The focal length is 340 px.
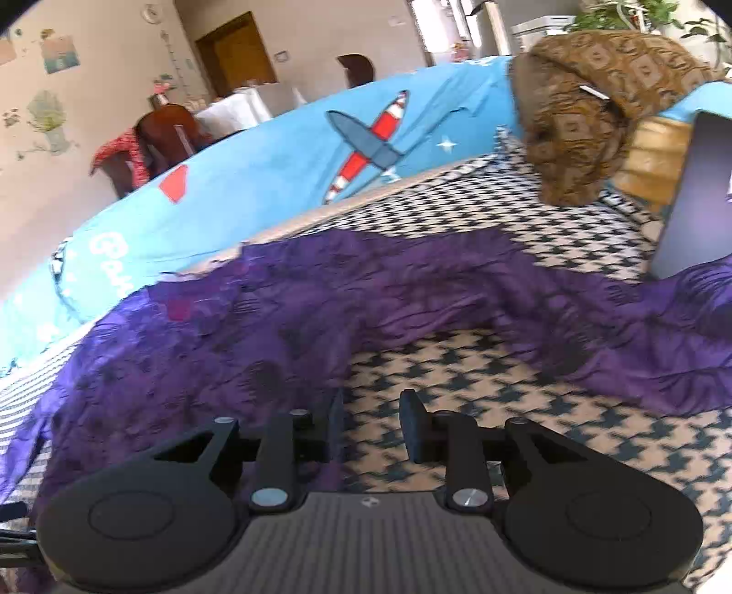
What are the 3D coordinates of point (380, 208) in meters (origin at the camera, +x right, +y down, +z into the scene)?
(0.017, -0.149, 0.447)

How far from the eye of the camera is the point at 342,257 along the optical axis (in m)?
0.342

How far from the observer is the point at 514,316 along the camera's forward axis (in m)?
0.193

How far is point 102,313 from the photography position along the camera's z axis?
19.96 inches

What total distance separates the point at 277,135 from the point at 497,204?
0.330 meters

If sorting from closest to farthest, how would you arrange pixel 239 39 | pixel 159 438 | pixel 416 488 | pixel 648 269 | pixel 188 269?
pixel 416 488, pixel 648 269, pixel 159 438, pixel 188 269, pixel 239 39

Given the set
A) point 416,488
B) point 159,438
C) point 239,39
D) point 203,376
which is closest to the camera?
point 416,488

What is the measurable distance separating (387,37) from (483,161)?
376.6 cm

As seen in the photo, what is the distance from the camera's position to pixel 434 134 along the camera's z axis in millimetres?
458

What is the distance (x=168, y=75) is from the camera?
200.2 cm

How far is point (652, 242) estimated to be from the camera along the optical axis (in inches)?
9.00

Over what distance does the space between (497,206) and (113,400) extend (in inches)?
19.51

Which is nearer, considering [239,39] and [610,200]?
[610,200]

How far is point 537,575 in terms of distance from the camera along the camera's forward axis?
0.035 m

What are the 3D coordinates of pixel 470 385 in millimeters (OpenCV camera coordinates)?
(63, 42, 202)

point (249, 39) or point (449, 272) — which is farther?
point (249, 39)

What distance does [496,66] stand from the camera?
0.408 metres

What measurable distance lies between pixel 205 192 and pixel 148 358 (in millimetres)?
272

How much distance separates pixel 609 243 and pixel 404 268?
0.193 metres

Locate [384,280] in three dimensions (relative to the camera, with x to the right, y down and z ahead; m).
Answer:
(0.012, -0.029, 0.261)

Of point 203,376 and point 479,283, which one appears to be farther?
point 203,376

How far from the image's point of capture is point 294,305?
0.313m

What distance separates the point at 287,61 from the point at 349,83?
1.856 meters
